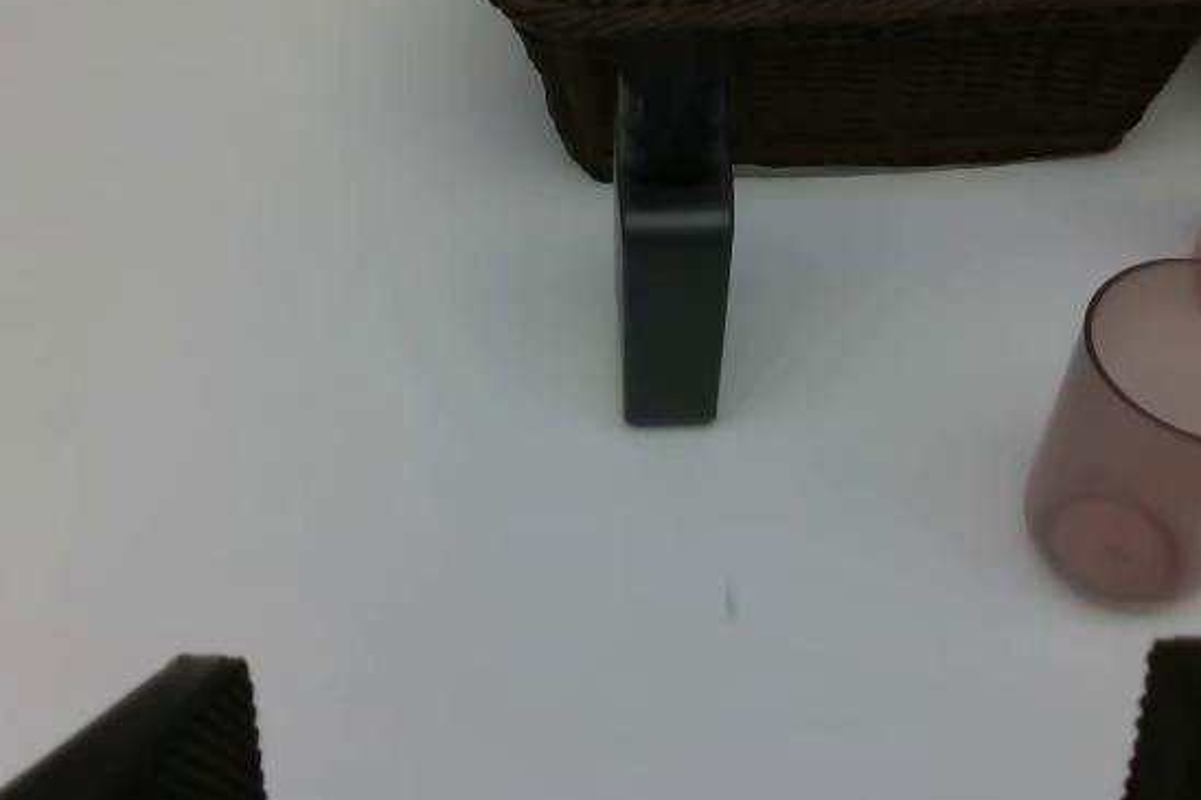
Ignoring the half of the frame that the part of the deep dark brown basket @ <868, 51> is missing from, which half remains to look at, left or right?
Answer: right
Passing an item from the spot of the dark green pump bottle @ <671, 281> to the spot of the purplish cup, which image direction does it move: right or left?
Answer: right
Taking error as where the robot ended minus where it should be, in image x increasing rightward: if it should be at the dark green pump bottle @ <671, 281> but ended at the purplish cup, is the error negative or positive?
Answer: positive
From the point of view of a person staring straight into this camera, is the deep dark brown basket @ <868, 51> toward their left or right?
Answer: left
